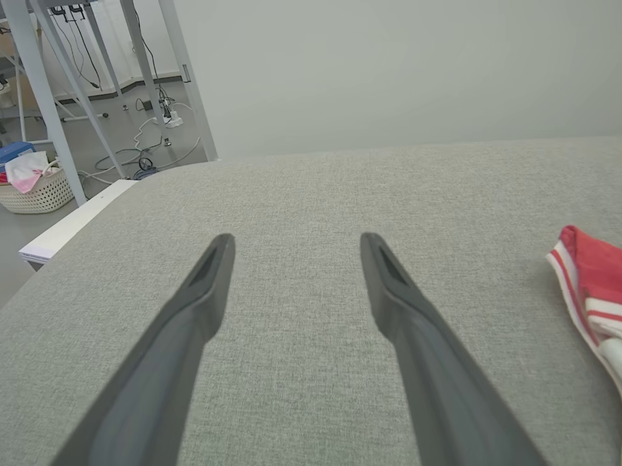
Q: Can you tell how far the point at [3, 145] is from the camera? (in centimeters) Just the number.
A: 191.8
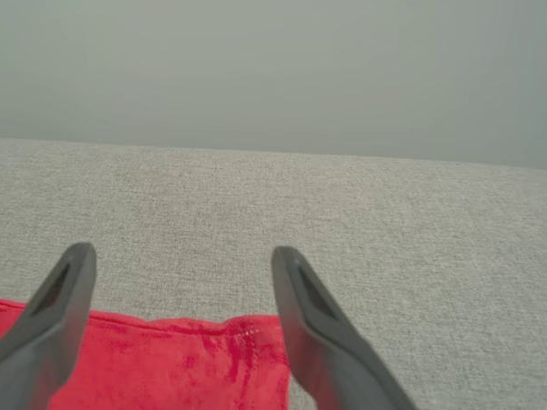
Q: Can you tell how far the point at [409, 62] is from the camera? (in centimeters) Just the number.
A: 54.4
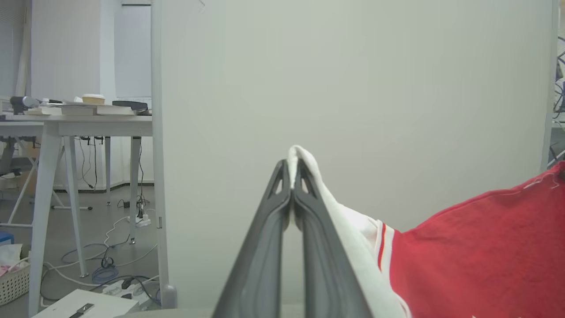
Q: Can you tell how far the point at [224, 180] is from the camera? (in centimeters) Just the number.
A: 61.9
